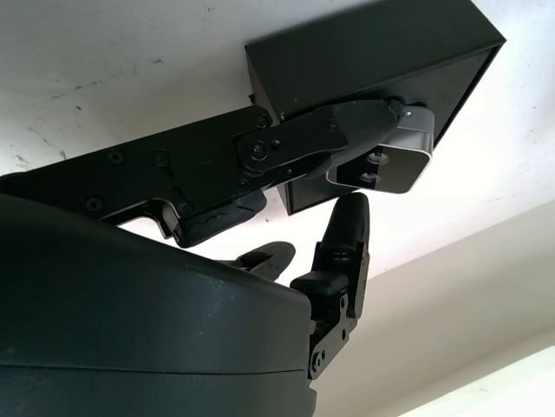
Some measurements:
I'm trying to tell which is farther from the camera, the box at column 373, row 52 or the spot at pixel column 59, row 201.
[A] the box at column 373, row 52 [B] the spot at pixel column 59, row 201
A

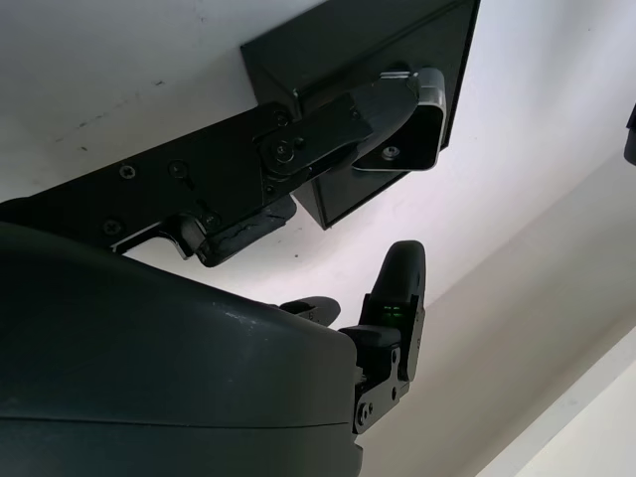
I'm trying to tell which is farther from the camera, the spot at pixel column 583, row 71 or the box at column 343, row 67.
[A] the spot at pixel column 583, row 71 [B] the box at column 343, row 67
A

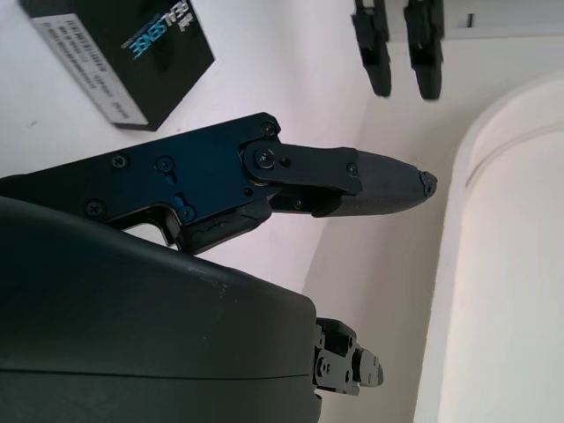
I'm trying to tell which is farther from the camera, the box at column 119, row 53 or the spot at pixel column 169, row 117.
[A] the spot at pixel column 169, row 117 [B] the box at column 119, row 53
A

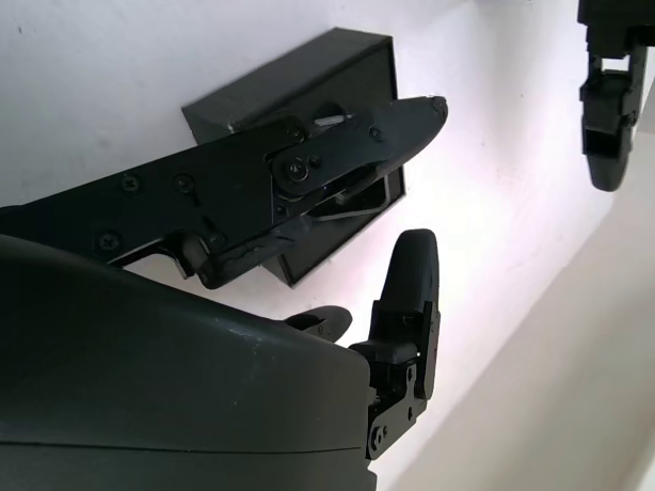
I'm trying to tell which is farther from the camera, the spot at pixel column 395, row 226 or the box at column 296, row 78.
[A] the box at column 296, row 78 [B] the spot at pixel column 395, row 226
B

